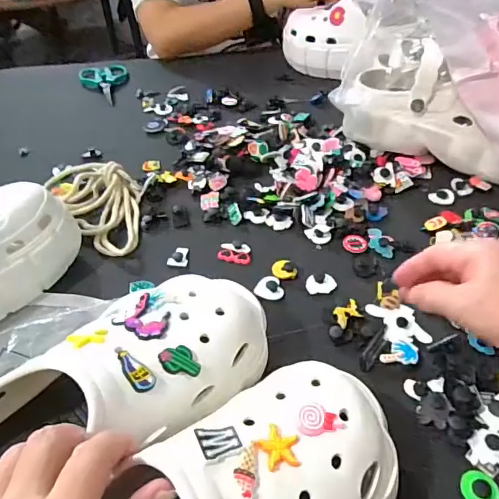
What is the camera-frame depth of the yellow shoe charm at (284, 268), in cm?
46.5
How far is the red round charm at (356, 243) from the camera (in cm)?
48.5
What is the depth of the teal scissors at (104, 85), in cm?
79.8
